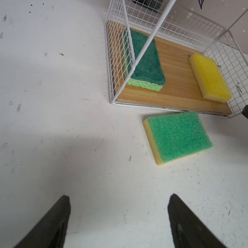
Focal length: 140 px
the lighter green sponge at (178, 136) depth from viewpoint: 228 mm
the lighter green sponge at (178, 136) left-right relation to gripper: Right
